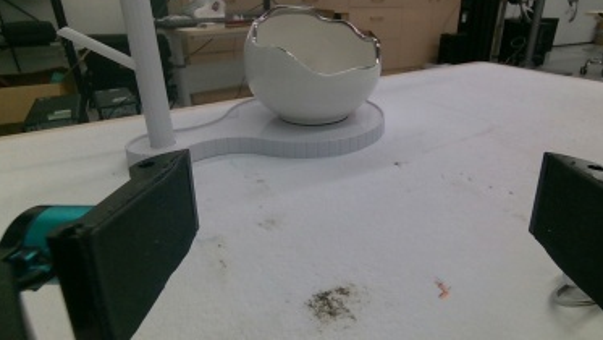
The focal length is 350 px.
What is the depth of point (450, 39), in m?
3.12
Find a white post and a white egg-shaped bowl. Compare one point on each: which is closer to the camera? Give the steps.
White post: pixel (141, 38), depth ≈ 26.1 cm
White egg-shaped bowl: pixel (319, 85), depth ≈ 30.3 cm
Compare the depths: 26.1 < 30.3
Answer: white post
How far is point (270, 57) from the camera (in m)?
0.30
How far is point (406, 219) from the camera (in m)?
0.22
